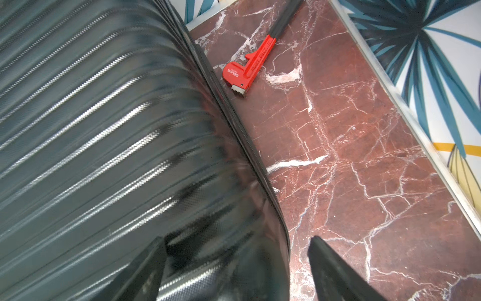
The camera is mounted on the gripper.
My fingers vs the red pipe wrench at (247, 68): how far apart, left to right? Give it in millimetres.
Right: 17 millimetres
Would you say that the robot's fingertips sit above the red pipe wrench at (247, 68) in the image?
No
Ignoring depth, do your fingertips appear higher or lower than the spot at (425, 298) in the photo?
Higher
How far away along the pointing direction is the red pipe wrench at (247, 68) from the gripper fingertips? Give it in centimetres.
27.9 centimetres
